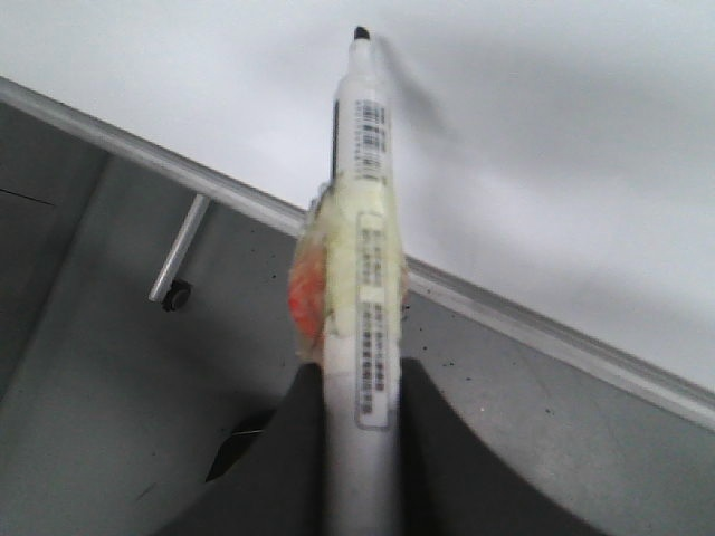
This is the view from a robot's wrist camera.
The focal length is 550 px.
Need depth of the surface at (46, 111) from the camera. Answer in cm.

31.4 cm

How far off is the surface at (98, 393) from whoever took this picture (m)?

1.256 m

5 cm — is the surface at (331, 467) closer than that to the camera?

no

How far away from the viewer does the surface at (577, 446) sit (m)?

0.967 m

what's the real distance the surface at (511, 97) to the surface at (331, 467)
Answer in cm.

11.7 cm

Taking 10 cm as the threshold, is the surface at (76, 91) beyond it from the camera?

yes

